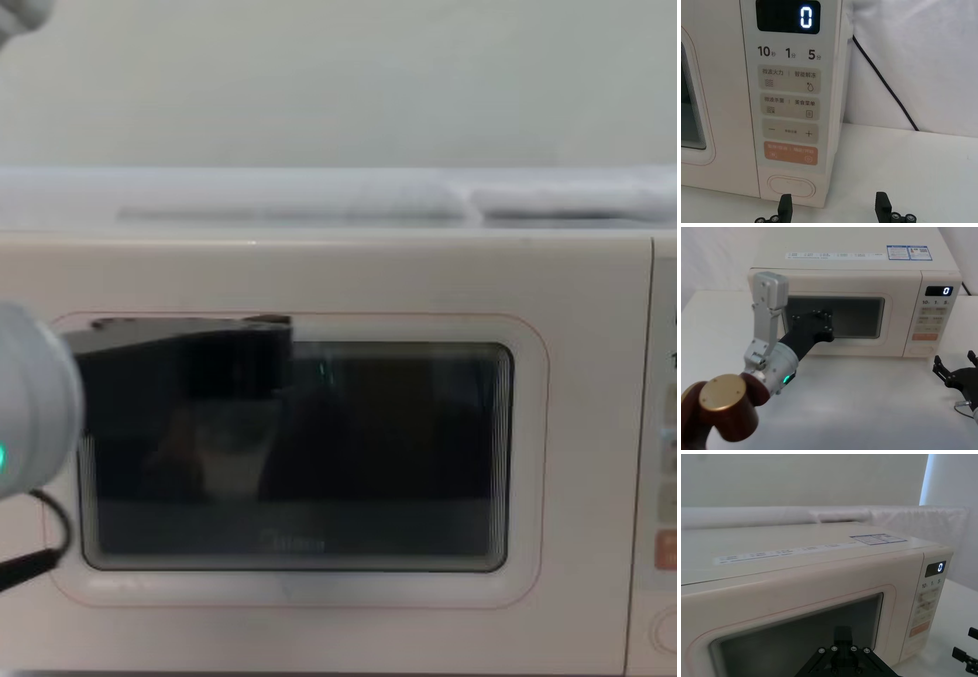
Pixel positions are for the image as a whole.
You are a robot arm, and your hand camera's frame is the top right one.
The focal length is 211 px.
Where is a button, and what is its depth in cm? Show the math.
Position in the image: (791, 186)
Edges: (767, 183), (815, 189)
Size in the image = √((815 − 767)² + (189 − 183)²) = 48 px
Physical size ≈ 5.6 cm
Distance from the camera = focal length × physical size ÷ size in the image = 211 × 5.6 ÷ 48 = 24.6 cm
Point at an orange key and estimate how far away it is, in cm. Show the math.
Position in the image: (791, 153)
Edges: (764, 149), (817, 156)
Size in the image = √((817 − 764)² + (156 − 149)²) = 53 px
Physical size ≈ 5.7 cm
Distance from the camera = focal length × physical size ÷ size in the image = 211 × 5.7 ÷ 53 = 22.7 cm
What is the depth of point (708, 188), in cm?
26.9
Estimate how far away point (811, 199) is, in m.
0.247
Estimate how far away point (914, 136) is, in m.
0.458
